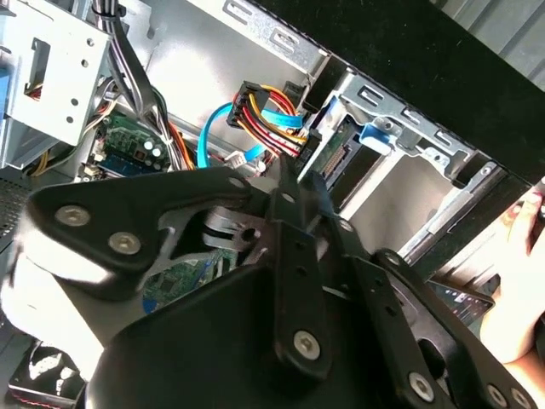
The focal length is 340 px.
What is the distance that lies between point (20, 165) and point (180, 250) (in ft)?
0.487

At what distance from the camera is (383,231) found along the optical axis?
272 millimetres

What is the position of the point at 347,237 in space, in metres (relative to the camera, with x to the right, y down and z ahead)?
(0.027, 0.012, 0.119)

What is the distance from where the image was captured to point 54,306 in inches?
2.72

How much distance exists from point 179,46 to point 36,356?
0.336 m

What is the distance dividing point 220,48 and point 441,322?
0.282m

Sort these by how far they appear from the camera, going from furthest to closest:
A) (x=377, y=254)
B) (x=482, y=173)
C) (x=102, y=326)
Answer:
(x=482, y=173) > (x=377, y=254) > (x=102, y=326)

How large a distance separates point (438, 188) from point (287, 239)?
6.97 inches

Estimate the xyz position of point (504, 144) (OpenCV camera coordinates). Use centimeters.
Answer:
(11.4, -2.8, 16.3)

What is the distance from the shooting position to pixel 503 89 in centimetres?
15.0

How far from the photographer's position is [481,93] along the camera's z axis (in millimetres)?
150

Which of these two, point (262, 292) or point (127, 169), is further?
point (127, 169)

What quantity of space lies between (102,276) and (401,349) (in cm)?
6.4

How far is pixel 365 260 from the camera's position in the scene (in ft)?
0.363

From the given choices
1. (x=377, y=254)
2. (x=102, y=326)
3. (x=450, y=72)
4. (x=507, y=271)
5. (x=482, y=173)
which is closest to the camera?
(x=102, y=326)

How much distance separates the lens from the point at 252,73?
0.312 m

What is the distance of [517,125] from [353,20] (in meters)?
0.095

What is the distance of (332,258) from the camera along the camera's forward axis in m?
0.110

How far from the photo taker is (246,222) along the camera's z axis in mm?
111

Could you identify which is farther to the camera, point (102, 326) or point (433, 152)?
point (433, 152)

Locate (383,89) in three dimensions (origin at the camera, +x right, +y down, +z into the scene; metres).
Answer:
(0.051, -0.051, 0.153)

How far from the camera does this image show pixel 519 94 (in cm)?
15.1

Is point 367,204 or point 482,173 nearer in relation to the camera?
point 482,173
